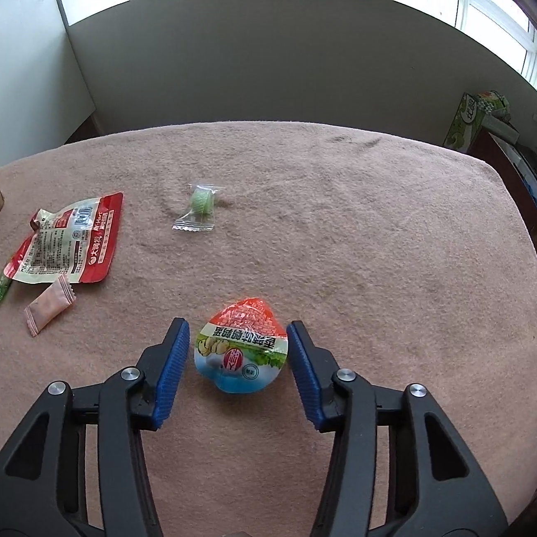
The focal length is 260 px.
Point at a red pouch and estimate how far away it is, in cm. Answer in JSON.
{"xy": [72, 244], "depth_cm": 15.7}
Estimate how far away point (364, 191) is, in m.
0.17
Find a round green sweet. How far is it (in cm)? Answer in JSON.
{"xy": [200, 203], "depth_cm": 15.9}
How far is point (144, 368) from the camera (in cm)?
8.1
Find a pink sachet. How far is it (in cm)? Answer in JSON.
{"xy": [48, 308], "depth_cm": 13.5}
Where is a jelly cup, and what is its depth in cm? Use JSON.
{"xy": [240, 345], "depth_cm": 10.4}
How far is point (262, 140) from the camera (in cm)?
20.6
